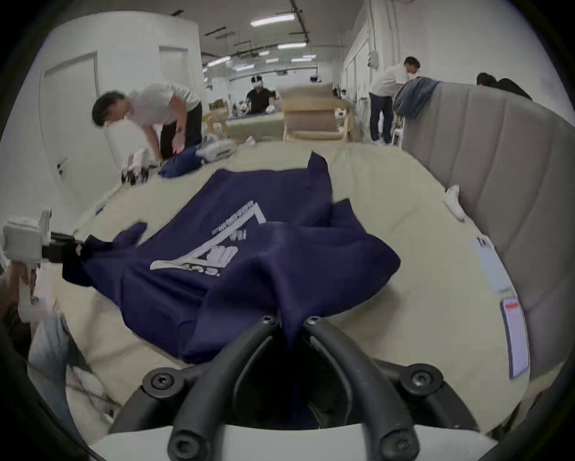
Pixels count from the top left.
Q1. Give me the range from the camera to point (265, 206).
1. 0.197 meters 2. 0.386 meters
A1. 2

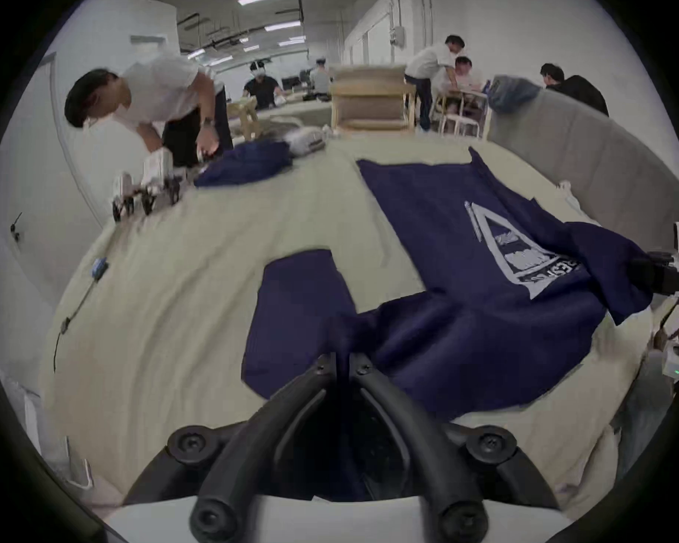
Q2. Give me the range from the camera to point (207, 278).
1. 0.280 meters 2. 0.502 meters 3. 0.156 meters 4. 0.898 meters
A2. 1

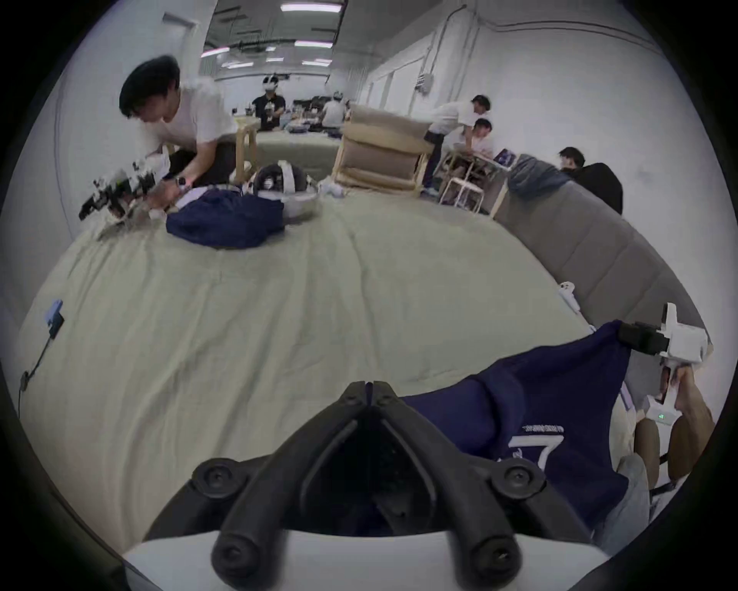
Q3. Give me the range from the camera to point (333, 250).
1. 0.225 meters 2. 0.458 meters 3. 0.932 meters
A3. 2

